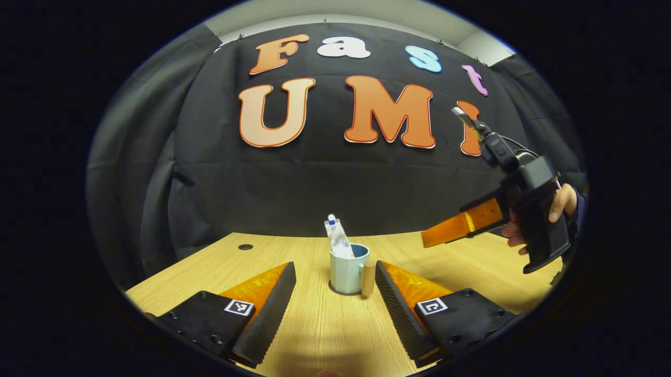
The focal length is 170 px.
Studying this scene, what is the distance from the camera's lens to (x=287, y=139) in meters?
0.587

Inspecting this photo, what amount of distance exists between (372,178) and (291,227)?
410 mm

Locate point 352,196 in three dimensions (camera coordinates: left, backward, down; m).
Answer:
(-0.066, -0.659, 0.014)

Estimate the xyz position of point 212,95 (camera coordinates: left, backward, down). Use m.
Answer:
(0.579, -0.495, -0.523)

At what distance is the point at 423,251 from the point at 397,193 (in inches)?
11.36

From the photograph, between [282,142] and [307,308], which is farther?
[282,142]

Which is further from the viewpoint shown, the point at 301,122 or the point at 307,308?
the point at 301,122

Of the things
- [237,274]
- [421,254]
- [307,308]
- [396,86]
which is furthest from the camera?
[396,86]

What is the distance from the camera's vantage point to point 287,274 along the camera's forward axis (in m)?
0.123

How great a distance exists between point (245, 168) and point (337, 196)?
0.403 meters

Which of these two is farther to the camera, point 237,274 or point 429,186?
point 429,186

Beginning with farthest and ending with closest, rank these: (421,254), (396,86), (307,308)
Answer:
1. (396,86)
2. (421,254)
3. (307,308)

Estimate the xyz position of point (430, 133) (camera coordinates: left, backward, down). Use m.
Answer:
(-0.409, -0.596, -0.289)

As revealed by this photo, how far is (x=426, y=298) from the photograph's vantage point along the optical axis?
0.075 m

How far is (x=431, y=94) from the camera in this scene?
0.543 metres

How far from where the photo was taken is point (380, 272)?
0.129m

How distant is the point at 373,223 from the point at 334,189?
0.242 metres

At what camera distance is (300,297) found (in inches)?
11.76

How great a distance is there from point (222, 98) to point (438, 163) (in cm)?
103.6

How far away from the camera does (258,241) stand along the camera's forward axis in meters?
0.608

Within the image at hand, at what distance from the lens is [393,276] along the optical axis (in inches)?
4.47

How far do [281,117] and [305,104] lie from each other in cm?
10.8

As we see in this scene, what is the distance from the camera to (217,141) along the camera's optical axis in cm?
56.6
